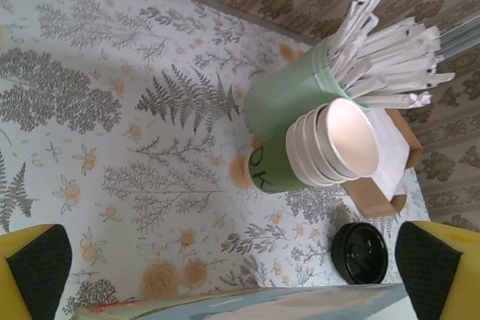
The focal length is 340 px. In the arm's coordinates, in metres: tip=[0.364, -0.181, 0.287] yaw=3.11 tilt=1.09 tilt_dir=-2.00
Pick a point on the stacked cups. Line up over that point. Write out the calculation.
Stacked cups: pixel (335, 154)
Where the gripper would land: (50, 281)
Error right in the picture: about 0.205 m
Error up in the picture: about 0.109 m
Picture right, in the arm's axes = (cos(yaw), sin(yaw)) = (cos(3.11), sin(3.11)) = (-1.000, 0.032)
Picture up, in the arm's axes = (-sin(yaw), cos(yaw)) = (-0.032, -1.000)
Move = error right * picture right + error up * picture up = 0.205 * (-1.000, 0.032) + 0.109 * (-0.032, -1.000) = (-0.208, -0.102) m
New position = tip + move = (0.364, -0.181) + (-0.208, -0.102) = (0.156, -0.283) m
Distance to move = sqrt((-0.208)^2 + (-0.102)^2) = 0.232 m
Already lined up (within 0.02 m)? 0.232 >= 0.02, so no
